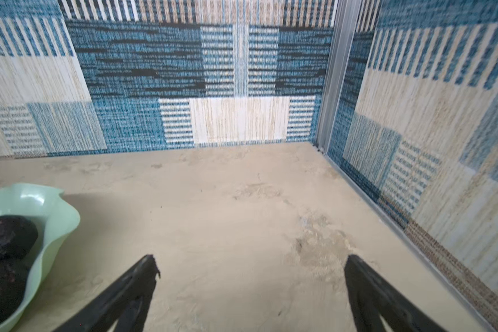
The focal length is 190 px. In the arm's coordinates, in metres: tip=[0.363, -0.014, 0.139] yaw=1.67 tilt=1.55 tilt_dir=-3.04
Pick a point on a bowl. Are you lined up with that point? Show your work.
Bowl: pixel (33, 201)
Spot straight below the gripper: below the picture
Error right in the picture ≈ -0.267 m
Error up in the picture ≈ 0.130 m
Picture right, in the arm's axes = (cos(yaw), sin(yaw)) = (cos(1.67), sin(1.67)) = (-0.099, 0.995)
Picture up, in the arm's axes = (-sin(yaw), cos(yaw)) = (-0.995, -0.099)
Move = error right · picture right + error up · picture up = -0.267 · (-0.099, 0.995) + 0.130 · (-0.995, -0.099) = (-0.103, -0.279) m
Target = tip + move = (0.363, -0.014) + (-0.103, -0.279) = (0.260, -0.293) m
Distance to move = √((-0.103)² + (-0.279)²) = 0.297 m
Lined up (within 0.02 m)? 0.297 ≥ 0.02, so no
